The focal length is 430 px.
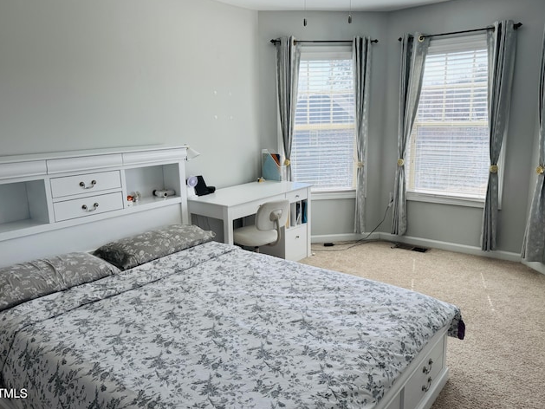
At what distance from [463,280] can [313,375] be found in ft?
8.60

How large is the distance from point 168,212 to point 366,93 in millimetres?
2467

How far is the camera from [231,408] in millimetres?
1441

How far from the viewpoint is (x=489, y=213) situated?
4185mm

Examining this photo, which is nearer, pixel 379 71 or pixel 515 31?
pixel 515 31

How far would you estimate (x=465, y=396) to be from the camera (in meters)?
2.25

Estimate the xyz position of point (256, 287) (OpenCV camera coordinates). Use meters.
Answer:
(-0.09, 0.47, 2.44)

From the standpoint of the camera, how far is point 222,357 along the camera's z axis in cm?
174

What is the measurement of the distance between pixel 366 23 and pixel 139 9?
2405 millimetres

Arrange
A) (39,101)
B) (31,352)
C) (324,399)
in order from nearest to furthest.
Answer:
(324,399), (31,352), (39,101)

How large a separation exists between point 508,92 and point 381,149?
137cm

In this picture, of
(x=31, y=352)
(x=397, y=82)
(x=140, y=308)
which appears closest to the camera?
(x=31, y=352)

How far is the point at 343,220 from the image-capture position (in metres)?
4.97

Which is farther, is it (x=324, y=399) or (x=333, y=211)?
(x=333, y=211)

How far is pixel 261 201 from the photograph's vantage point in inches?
149

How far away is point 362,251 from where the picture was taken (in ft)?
15.1

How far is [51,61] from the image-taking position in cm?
286

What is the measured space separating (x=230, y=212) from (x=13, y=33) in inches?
73.2

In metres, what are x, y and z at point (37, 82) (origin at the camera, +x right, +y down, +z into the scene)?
(-1.52, -0.79, 2.81)

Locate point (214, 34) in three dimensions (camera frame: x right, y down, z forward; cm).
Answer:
(-54, -157, 400)

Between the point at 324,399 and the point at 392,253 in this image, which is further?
the point at 392,253

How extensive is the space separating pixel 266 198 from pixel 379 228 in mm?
1810

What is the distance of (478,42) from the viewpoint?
13.5ft
